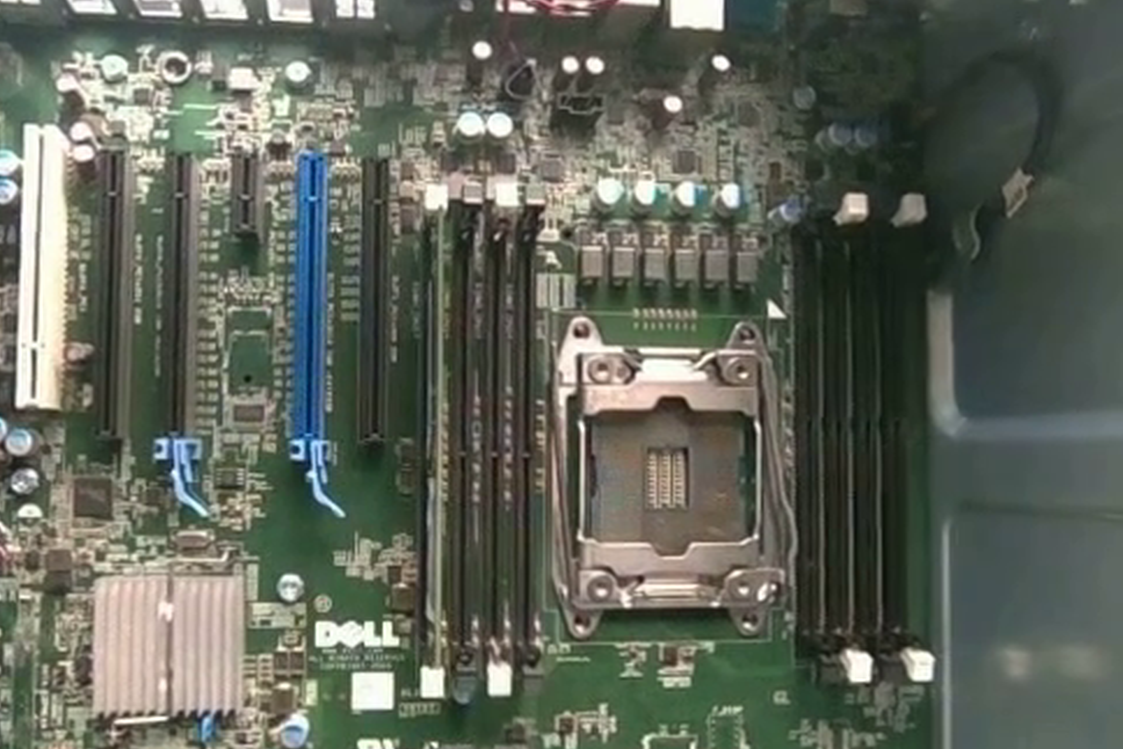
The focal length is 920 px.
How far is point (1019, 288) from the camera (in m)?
0.28
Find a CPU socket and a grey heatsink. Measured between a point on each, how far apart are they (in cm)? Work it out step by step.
CPU socket: pixel (674, 520), depth ≈ 30.2 cm
Grey heatsink: pixel (168, 631), depth ≈ 28.3 cm
Offset across the image ≈ 16.5 cm
Depth offset = 30.2 - 28.3 = 1.9 cm
Total distance = sqrt(offset across the image^2 + depth offset^2) = sqrt(16.5^2 + 1.9^2) = 16.6 cm
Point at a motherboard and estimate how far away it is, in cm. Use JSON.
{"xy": [404, 404], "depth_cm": 30.0}
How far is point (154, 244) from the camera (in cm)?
29.5
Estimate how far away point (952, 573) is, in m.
0.30
